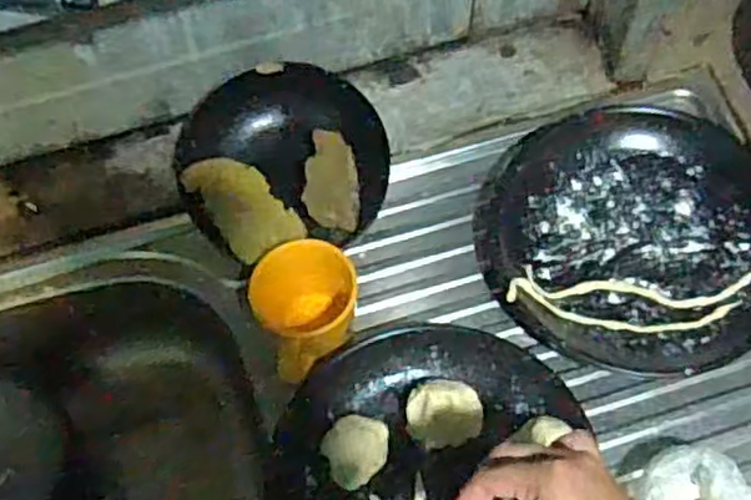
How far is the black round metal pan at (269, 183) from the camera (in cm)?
71.1
